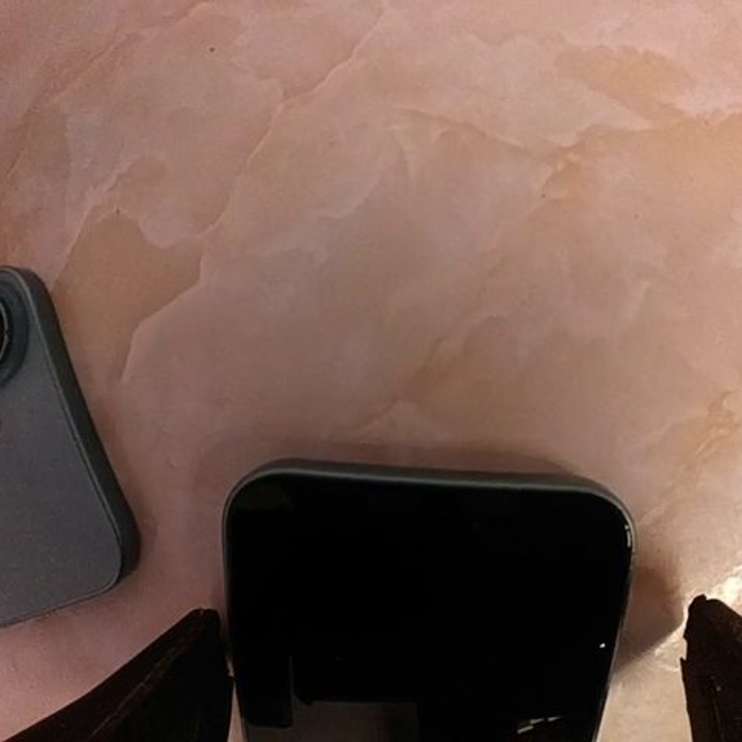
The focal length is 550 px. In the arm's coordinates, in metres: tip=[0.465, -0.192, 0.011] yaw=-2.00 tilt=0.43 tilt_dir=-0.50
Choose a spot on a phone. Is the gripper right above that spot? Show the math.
Phone: pixel (42, 521)
Where the gripper would land: (454, 642)
Error right in the image ~ -0.084 m
Error up in the image ~ 0.022 m
Image right, in the arm's axes = (cos(yaw), sin(yaw)) = (cos(-2.00), sin(-2.00)) = (-0.416, -0.909)
Image up, in the arm's axes = (-sin(yaw), cos(yaw)) = (0.909, -0.416)
Move = error right * image right + error up * image up = -0.084 * (-0.416, -0.909) + 0.022 * (0.909, -0.416) = (0.055, 0.067) m
Target = tip + move = (0.465, -0.192) + (0.055, 0.067) = (0.520, -0.125) m
Distance to move = sqrt(0.055**2 + 0.067**2) = 0.087 m
Lined up (within 0.02 m)? 0.087 >= 0.02, so no
